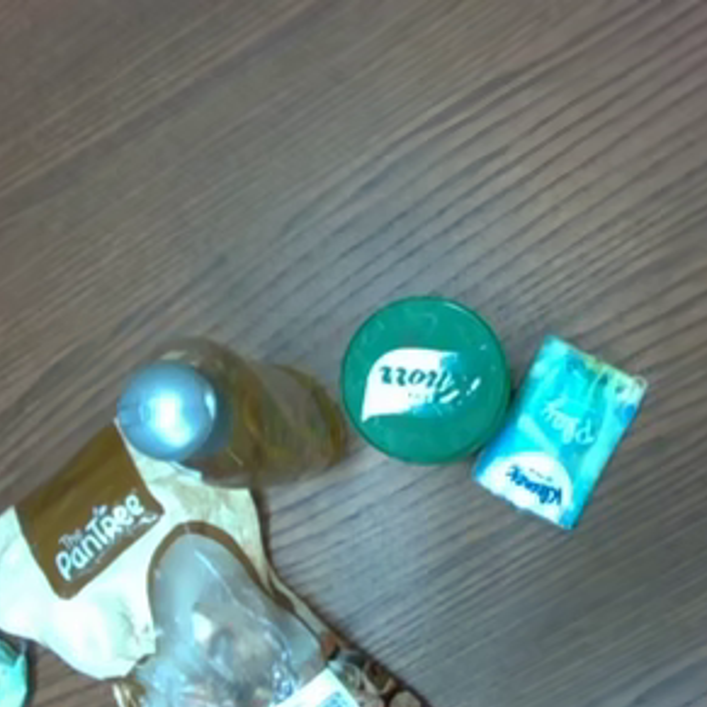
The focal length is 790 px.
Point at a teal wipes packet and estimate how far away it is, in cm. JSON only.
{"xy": [547, 453], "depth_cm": 35.1}
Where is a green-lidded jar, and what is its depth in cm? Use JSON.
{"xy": [423, 372], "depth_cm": 29.9}
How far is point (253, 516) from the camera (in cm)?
38.5
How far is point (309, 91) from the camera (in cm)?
40.0
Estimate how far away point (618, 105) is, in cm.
37.3
